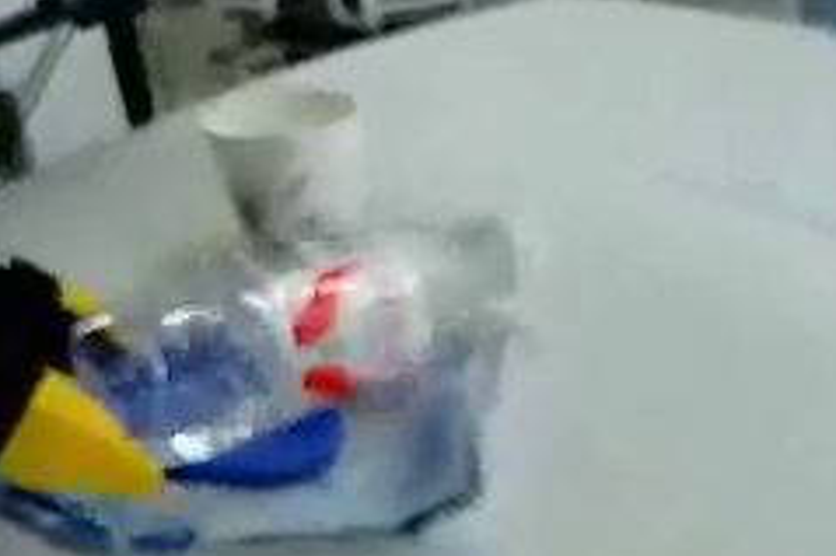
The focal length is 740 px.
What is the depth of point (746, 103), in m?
0.508
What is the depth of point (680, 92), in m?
0.542
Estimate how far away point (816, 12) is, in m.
1.622
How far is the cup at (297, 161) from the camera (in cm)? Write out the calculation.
Physical size ≈ 6.1 cm
Edge pixels: (222, 168), (361, 156)
Size in the image = √((361 - 222)² + (168 - 156)²) = 140 px
Distance = focal length · physical size / size in the image = 740 · 6.1 / 140 = 32.2 cm
